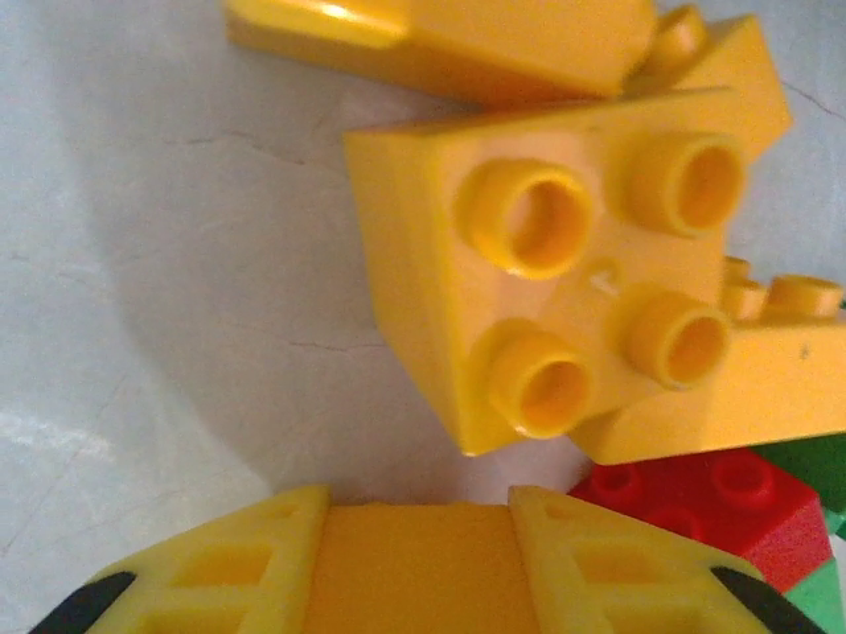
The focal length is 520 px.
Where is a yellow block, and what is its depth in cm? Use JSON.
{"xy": [480, 52], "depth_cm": 4.6}
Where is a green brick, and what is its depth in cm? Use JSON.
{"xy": [817, 595], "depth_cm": 9.9}
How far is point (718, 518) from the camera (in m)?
0.09
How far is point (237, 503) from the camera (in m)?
0.09
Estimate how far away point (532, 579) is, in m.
0.07
